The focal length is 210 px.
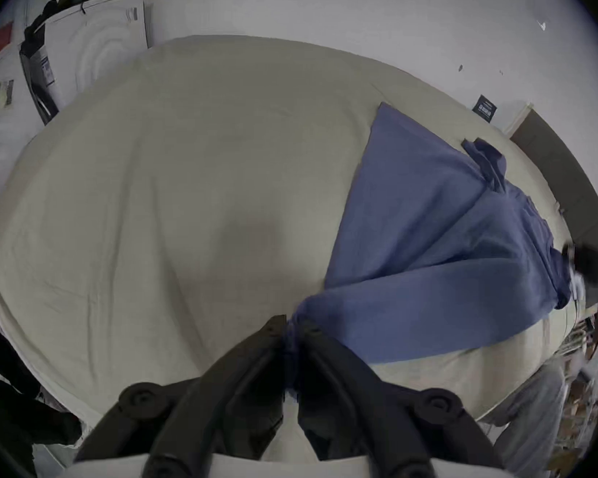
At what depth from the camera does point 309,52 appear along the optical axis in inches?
18.29

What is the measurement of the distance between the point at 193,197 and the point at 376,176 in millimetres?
181

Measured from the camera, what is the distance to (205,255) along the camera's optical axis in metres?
0.136

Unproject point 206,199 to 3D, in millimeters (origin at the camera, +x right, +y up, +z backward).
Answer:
(-76, 33, -157)

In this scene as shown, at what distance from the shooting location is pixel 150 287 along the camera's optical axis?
4.65 inches

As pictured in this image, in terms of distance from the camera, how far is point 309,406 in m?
0.076

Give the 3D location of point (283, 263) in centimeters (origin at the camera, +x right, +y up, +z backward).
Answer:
(-1.1, -1.7, -14.4)

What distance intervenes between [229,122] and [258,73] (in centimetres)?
19.4

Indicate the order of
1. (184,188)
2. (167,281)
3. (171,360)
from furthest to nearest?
(184,188) > (167,281) > (171,360)

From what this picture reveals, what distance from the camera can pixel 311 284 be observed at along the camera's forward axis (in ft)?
0.465

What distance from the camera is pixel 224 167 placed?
17.4cm

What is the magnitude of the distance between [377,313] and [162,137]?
0.275m

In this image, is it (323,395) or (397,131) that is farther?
(397,131)

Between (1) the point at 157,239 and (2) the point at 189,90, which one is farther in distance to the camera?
(2) the point at 189,90

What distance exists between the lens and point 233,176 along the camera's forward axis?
0.560ft

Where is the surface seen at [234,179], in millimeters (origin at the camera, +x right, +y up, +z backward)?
(-56, 52, -170)

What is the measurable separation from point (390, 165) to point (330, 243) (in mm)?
133

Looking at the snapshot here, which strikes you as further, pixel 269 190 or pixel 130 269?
pixel 269 190

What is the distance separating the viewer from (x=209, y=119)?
0.672 ft

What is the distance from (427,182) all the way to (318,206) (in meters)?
0.149

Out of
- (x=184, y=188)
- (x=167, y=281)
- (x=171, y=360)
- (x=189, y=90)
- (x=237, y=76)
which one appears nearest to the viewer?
(x=171, y=360)

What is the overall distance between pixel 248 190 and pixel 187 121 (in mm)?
142

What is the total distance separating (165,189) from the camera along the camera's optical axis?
15.4 centimetres
